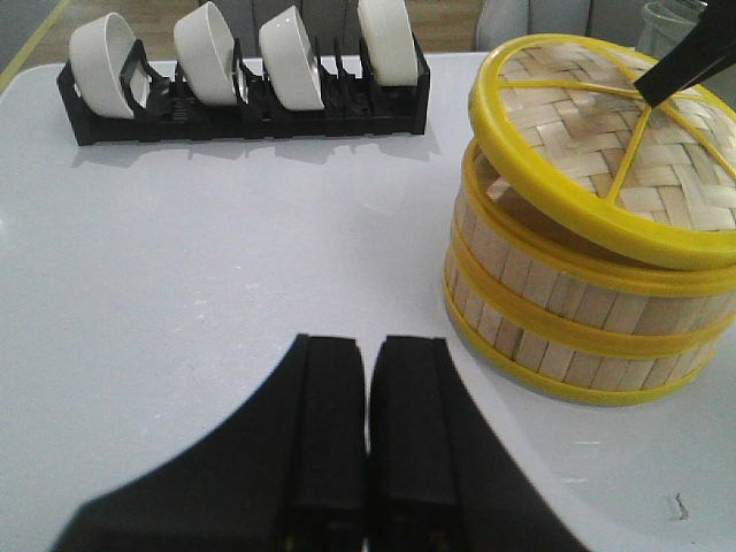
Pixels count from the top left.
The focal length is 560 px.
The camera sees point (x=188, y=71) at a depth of 62.0 centimeters.
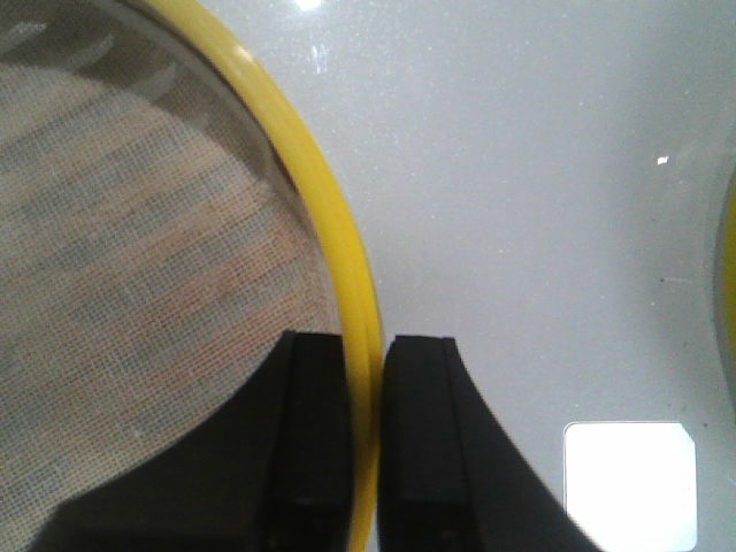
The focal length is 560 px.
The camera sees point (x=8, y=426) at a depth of 15.5 centimeters.
